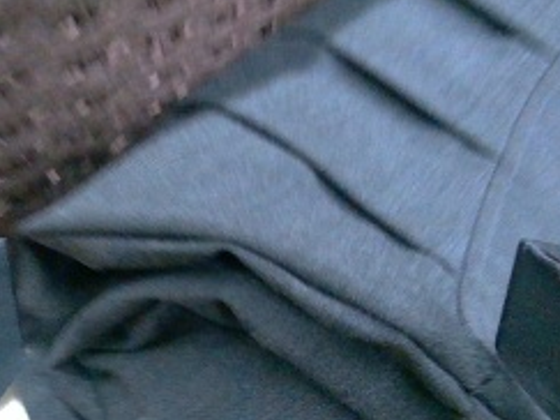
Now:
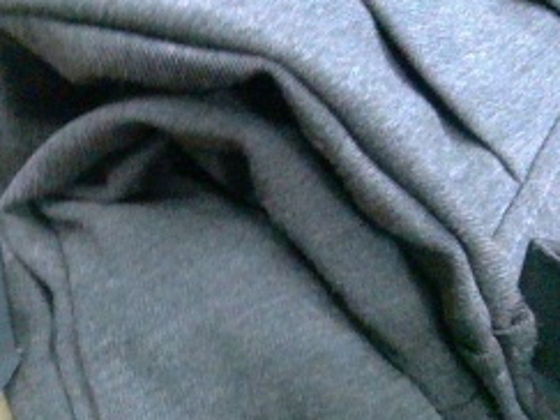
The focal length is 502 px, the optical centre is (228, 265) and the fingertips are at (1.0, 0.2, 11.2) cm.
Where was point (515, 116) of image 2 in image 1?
[442, 226]
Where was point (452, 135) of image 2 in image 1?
[395, 248]
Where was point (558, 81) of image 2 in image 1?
[470, 194]
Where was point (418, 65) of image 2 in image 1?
[357, 200]
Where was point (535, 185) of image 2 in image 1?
[470, 278]
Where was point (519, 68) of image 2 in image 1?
[438, 187]
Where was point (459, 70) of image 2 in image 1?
[391, 198]
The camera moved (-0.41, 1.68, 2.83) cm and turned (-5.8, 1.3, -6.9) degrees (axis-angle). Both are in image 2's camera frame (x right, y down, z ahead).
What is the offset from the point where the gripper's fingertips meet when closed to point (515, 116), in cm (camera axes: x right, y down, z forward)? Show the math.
In image 1: (442, 226)
Lens distortion: small
Corrected for the turn = (442, 226) rotated by (5.8, -1.3, 6.9) degrees = (437, 201)
Shift in y = 201 − 116 = 85 px
Pixels from centre = 201 − 265 = -64 px
Depth = (focal length × move down − pixels from centre × move ahead) / shift = (502 × 1.68 − (-64) × 2.83) / 85 = (843.36 − (-181.12)) / 85 = 1024.48 / 85 = 12.1 cm
Right of the camera = (x − centre x) × depth / focal length = (515 − 228) × 12.1 / 502 = 6.9 cm
Down from the camera = (y − centre y) × depth / focal length = (116 − 265) × 12.1 / 502 = -3.6 cm
Offset = (right, down, depth) − fingertips = (6.9, -3.6, 12.1) − (1.0, 0.2, 11.2) = (5.9, -3.8, 0.9) cm
Between the fingers? no
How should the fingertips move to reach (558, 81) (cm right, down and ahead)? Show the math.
In image 1: (470, 194)
Lens distortion: small
Corrected for the turn = (470, 194) rotated by (5.8, -1.3, 6.9) degrees = (470, 172)
Shift in y = 172 − 81 = 91 px
Pixels from centre = 172 − 265 = -93 px
Depth = (focal length × move down − pixels from centre × move ahead) / shift = (502 × 1.68 − (-93) × 2.83) / 91 = (843.36 − (-263.19)) / 91 = 1106.55 / 91 = 12.2 cm
Right of the camera = (x − centre x) × depth / focal length = (558 − 228) × 12.2 / 502 = 8.0 cm
Down from the camera = (y − centre y) × depth / focal length = (81 − 265) × 12.2 / 502 = -4.5 cm
Offset = (right, down, depth) − fingertips = (8.0, -4.5, 12.2) − (1.0, 0.2, 11.2) = (7.0, -4.7, 1.0) cm
Between the fingers? no
